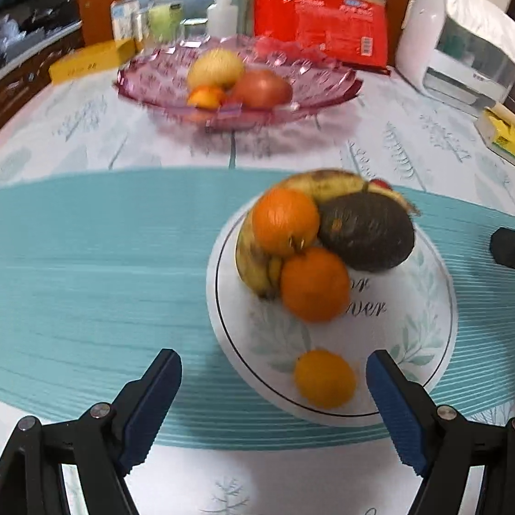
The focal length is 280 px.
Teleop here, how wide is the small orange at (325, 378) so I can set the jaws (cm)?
Around 3.2 cm, I'd say.
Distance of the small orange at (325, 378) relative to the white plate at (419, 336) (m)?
They're about 0.094 m apart.
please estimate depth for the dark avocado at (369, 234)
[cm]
The camera is 16.5 cm from the dark avocado at (369, 234).
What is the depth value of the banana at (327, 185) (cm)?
Approximately 20.2 cm.
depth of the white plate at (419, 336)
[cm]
I'd estimate 18.9 cm.
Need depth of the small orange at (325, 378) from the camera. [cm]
Somewhere near 14.5 cm.
